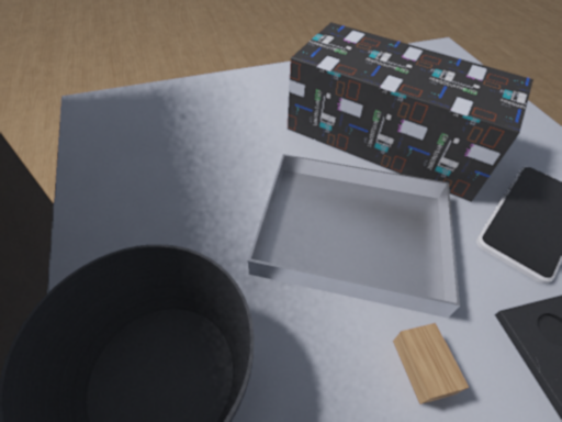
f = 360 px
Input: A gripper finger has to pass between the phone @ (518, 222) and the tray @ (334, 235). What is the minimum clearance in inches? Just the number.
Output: 1.3
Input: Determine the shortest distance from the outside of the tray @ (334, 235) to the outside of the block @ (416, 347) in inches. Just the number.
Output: 0.7
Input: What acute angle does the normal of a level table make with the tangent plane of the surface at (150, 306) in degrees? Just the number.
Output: 21
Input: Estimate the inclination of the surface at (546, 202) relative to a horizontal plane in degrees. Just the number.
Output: 0
